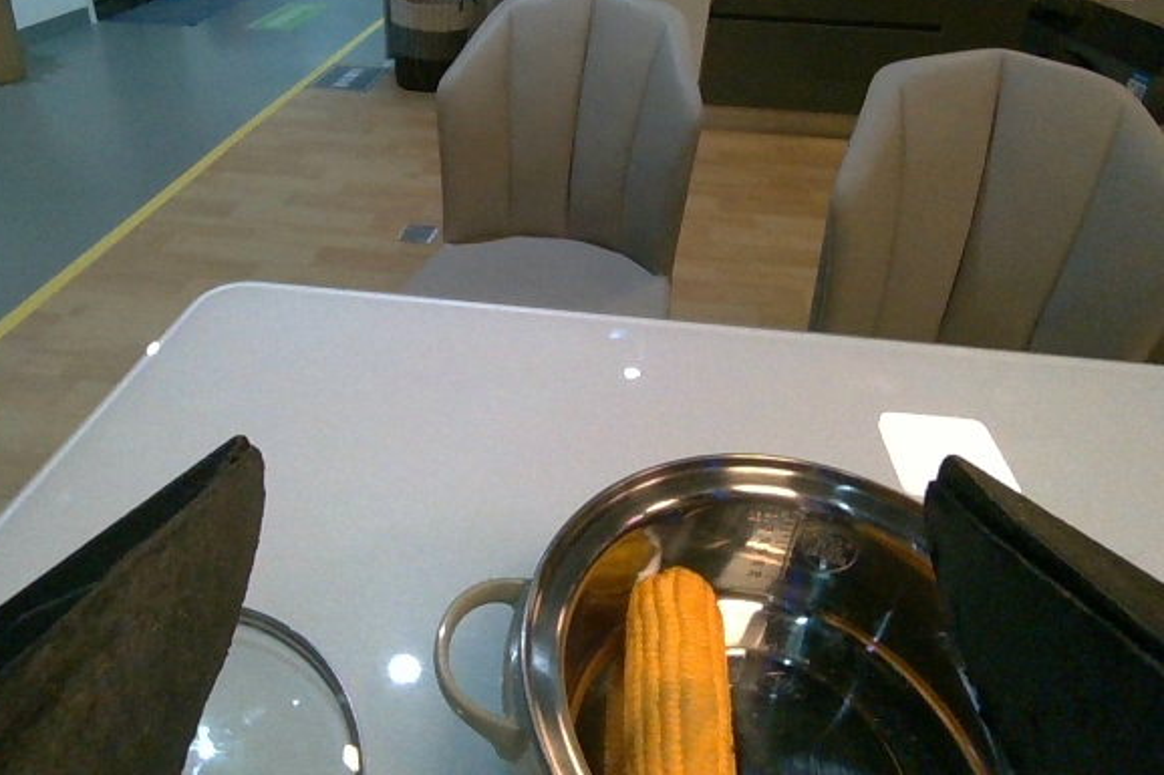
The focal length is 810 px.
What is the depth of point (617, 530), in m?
0.38
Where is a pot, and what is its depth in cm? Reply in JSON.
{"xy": [548, 582], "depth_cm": 35.1}
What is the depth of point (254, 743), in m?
0.43
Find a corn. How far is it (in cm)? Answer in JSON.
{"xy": [675, 683], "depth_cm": 34.0}
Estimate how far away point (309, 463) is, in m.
0.62
